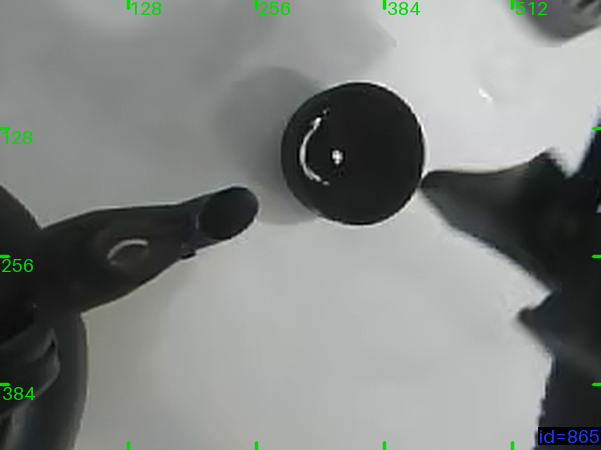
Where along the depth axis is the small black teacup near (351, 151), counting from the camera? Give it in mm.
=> The camera is 341 millimeters from the small black teacup near (351, 151).
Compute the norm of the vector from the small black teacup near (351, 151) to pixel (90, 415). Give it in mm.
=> I get 103 millimeters.
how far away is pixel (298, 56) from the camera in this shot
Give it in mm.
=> Roughly 371 millimeters from the viewpoint.
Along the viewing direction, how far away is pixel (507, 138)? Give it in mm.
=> 395 millimeters from the camera.
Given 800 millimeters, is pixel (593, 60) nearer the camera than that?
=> yes
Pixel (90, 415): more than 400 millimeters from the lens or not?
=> no
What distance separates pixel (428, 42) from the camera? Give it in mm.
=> It's roughly 386 millimeters from the lens.
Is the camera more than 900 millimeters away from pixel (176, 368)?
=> no
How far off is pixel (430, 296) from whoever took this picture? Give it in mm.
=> It's 386 millimeters away.
